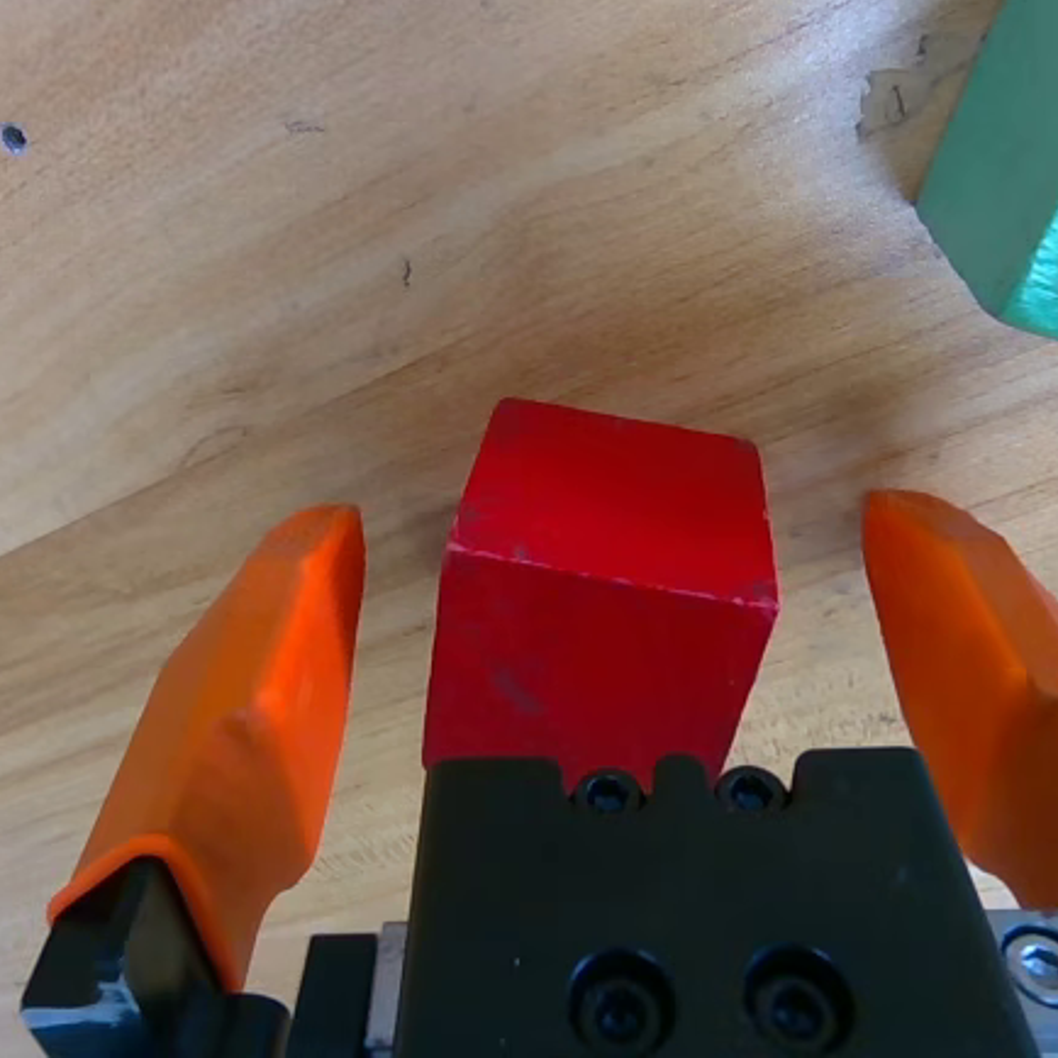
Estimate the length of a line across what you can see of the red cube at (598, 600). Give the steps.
Actual size ≈ 3.8 cm
Opposite edges: (443, 577), (771, 627)
Apparent size = √((771 - 443)² + (627 - 577)²) = 332 px
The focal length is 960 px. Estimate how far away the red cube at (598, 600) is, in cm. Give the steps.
Depth = focal length · actual size / apparent size = 960 · 3.8 / 332 = 11.0 cm
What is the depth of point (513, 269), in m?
0.136
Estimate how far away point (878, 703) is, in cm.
16.9
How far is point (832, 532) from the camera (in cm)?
15.2
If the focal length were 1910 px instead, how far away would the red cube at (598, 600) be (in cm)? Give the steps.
Depth = focal length · actual size / apparent size = 1910 · 3.8 / 332 = 21.9 cm
